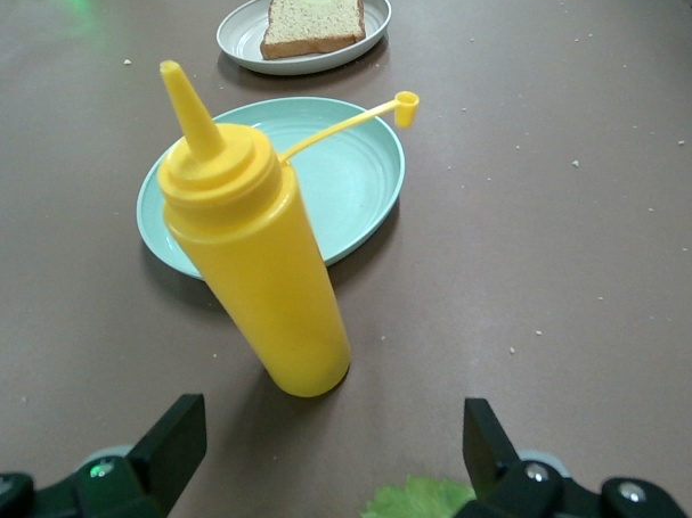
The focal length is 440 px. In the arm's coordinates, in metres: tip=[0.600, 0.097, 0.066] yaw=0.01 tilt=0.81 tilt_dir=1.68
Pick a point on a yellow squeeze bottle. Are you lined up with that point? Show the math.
Yellow squeeze bottle: at (234, 213)
Where the gripper would land, going straight down: (361, 457)
Offset right in the image ≈ -0.022 m
Offset up in the image ≈ 0.036 m
Image right, in the arm's axes = (cos(yaw), sin(yaw)) = (cos(0.01), sin(0.01)) = (1.000, 0.010)
Image up, in the arm's axes = (-sin(yaw), cos(yaw)) = (-0.010, 1.000)
Move = offset right * image right + offset up * image up = -0.022 * (1.000, 0.010) + 0.036 * (-0.010, 1.000) = (-0.022, 0.036) m
Goal = tip + move = (0.600, 0.097) + (-0.022, 0.036) = (0.578, 0.133) m
Length of the move = sqrt((-0.022)^2 + 0.036^2) = 0.042 m
Lined up (within 0.02 m)? 0.042 >= 0.02, so no
